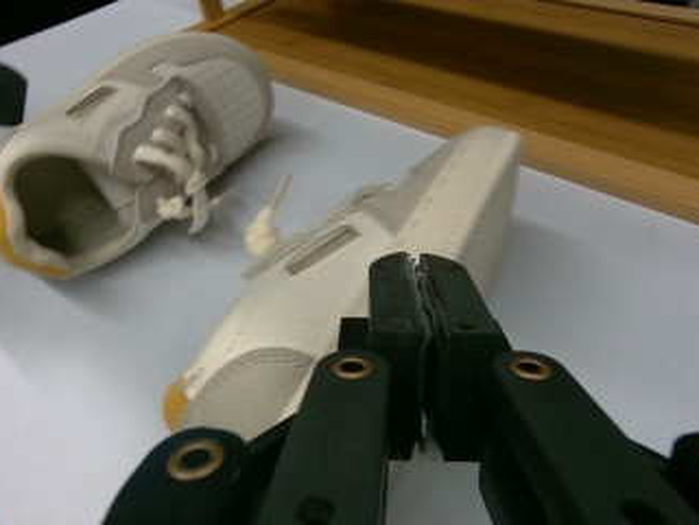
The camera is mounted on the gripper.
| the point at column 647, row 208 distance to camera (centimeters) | 23 |
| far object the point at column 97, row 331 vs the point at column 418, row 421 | point at column 97, row 331 |
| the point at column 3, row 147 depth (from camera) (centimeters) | 19 |
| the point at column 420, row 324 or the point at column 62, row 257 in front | point at column 420, row 324 |
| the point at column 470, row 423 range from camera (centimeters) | 7 |
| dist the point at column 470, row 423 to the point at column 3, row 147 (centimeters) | 21 |
